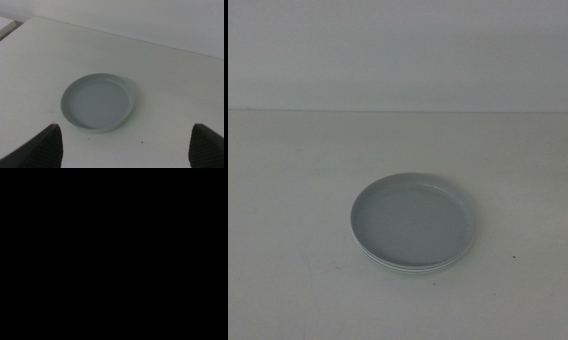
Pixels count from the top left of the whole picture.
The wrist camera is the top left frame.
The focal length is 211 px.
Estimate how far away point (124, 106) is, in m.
0.540
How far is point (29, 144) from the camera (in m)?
0.091
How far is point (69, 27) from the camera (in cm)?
79.1
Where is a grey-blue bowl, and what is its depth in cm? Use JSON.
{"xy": [97, 102], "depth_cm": 55.5}
